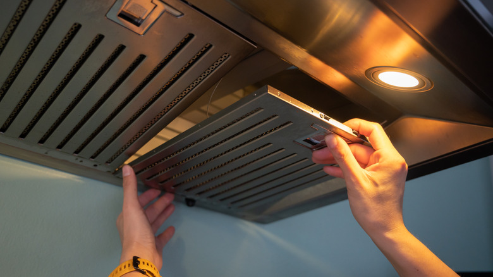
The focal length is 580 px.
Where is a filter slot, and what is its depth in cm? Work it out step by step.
Position in the image: (169, 105)
Edges: (106, 162), (226, 53)
Apparent size = √((226 − 106)² + (162 − 53)²) = 162 px
True size ≈ 17.9 cm
Depth = focal length × true size ÷ apparent size = 580 × 17.9 ÷ 162 = 64.1 cm
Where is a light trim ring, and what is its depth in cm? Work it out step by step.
Position in the image: (392, 83)
Edges: (365, 73), (432, 86)
Apparent size = √((432 − 365)² + (86 − 73)²) = 68 px
True size ≈ 7.5 cm
Depth = focal length × true size ÷ apparent size = 580 × 7.5 ÷ 68 = 64.0 cm
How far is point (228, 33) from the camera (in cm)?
57.9
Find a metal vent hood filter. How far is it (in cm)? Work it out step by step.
Position in the image: (244, 159)
Edges: (138, 176), (359, 140)
Apparent size = √((359 − 138)² + (176 − 140)²) = 224 px
True size ≈ 28.2 cm
Depth = focal length × true size ÷ apparent size = 580 × 28.2 ÷ 224 = 73.0 cm
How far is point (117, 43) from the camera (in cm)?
57.4
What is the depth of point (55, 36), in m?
0.564
